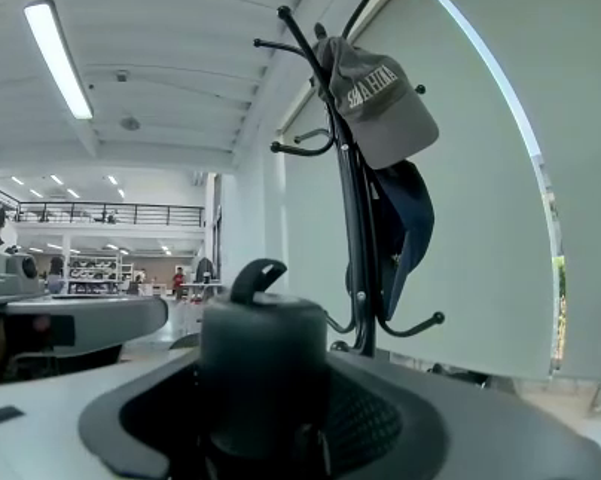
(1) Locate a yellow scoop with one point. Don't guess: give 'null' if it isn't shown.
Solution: null
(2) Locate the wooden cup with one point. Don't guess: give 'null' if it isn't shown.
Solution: null
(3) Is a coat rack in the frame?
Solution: yes
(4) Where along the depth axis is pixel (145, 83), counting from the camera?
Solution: 5.0 ft
